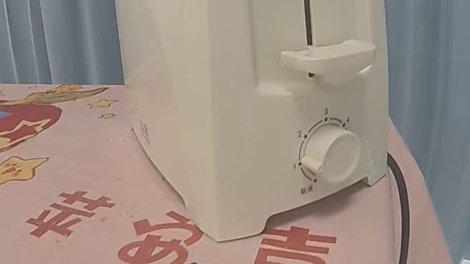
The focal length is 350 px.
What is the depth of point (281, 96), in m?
0.164
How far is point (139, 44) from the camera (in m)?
0.235
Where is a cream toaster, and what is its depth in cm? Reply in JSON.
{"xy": [251, 20], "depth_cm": 15.6}
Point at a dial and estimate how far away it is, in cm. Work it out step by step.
Location: (332, 153)
Opposite edges: (320, 178), (343, 127)
Span in the image = sqrt((343 - 320)**2 + (178 - 127)**2) = 56 px
Real span ~ 2.8 cm
Distance = focal length * real span / span in the image = 350 * 2.8 / 56 = 17.5 cm
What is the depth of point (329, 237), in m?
0.170
